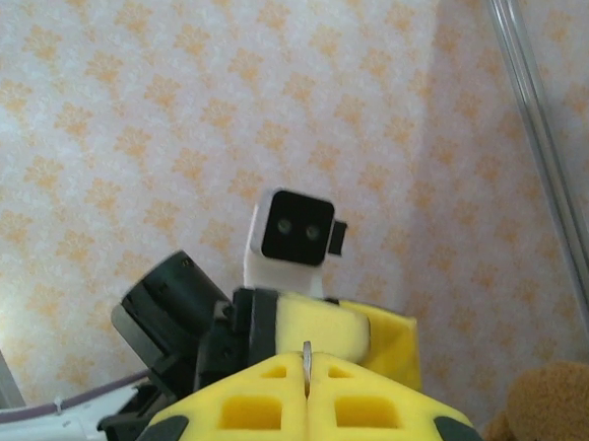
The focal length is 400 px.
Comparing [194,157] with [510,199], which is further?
[510,199]

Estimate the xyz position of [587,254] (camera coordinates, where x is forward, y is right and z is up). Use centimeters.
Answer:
(72.4, 55.5, -6.5)

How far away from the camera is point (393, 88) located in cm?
69.5

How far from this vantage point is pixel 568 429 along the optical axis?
37.1cm

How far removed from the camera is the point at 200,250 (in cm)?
66.1

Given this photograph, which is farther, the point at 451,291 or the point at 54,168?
the point at 451,291

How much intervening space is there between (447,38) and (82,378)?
851mm

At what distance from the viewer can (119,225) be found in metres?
0.644

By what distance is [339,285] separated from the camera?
692mm

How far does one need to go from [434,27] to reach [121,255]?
2.189 ft

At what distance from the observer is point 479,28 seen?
2.338 ft

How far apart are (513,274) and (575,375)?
370 millimetres

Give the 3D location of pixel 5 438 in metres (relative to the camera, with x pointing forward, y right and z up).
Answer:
(0.317, -0.226, -0.171)

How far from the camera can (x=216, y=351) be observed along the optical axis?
195 mm

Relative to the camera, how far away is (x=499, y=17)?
700 millimetres

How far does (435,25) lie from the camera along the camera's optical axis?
70.2cm

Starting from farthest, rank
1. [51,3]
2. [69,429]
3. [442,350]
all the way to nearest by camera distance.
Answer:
[442,350], [51,3], [69,429]

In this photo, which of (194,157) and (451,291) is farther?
(451,291)

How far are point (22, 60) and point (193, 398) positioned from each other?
73.4cm

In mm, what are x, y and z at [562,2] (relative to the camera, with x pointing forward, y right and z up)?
(613, 426, 348)

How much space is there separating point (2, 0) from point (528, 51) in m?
0.865

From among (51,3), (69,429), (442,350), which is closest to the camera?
(69,429)

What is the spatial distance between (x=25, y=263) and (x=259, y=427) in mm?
692
